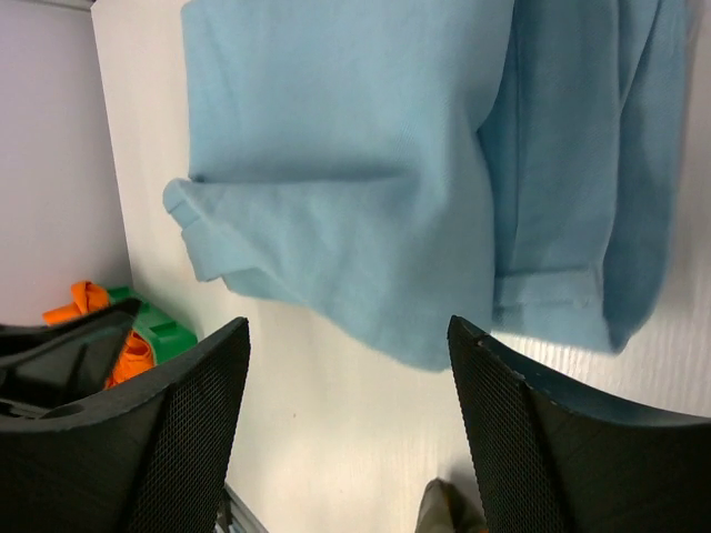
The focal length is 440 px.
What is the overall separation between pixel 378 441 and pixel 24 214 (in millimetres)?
747

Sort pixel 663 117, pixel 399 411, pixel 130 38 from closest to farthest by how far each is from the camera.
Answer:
pixel 663 117 < pixel 399 411 < pixel 130 38

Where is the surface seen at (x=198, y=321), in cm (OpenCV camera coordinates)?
(-20.8, 7.2, 58.2)

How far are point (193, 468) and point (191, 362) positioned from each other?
2.3cm

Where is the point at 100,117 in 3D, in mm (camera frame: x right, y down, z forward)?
(-464, -276, 789)

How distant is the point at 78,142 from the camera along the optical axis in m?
0.774

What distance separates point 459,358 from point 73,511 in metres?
0.103

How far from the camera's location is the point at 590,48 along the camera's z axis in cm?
17.1

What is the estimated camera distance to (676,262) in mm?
170

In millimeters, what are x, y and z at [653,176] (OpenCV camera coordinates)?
(118, -36, 168)

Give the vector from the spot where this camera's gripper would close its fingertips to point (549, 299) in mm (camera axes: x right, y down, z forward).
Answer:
(92, -6, 49)

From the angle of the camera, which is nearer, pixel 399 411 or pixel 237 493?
pixel 399 411

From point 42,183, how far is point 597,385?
0.879m

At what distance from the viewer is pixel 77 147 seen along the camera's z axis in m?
0.774

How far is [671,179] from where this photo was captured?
6.48 inches

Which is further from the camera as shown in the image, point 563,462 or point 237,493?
point 237,493

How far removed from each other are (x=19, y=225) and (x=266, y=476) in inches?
24.12

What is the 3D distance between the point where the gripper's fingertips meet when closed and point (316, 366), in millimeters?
244

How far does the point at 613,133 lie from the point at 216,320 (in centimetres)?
46.9

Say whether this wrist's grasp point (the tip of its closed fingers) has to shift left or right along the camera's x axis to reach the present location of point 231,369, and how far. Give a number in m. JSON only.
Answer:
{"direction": "left", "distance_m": 0.033}

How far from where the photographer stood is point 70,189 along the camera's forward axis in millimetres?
779

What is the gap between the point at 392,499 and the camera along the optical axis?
1.101ft

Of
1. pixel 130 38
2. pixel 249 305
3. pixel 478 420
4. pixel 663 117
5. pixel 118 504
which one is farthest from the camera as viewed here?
pixel 130 38

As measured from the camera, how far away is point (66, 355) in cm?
32.0

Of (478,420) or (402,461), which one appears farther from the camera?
(402,461)

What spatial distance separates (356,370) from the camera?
0.339 meters

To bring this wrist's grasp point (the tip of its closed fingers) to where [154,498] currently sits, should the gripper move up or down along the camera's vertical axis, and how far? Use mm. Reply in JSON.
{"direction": "down", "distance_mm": 20}
